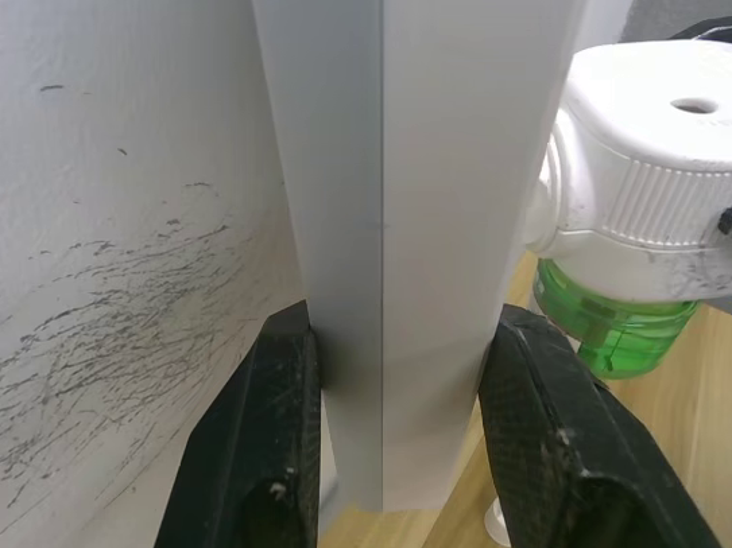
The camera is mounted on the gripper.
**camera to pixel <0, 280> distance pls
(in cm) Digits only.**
12.1

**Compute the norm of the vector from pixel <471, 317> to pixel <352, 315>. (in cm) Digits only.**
1.6

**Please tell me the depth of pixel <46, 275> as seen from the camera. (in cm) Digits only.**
13.1

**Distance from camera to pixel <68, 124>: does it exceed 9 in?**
No

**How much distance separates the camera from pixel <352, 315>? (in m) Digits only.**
0.074

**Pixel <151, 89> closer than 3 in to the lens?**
No

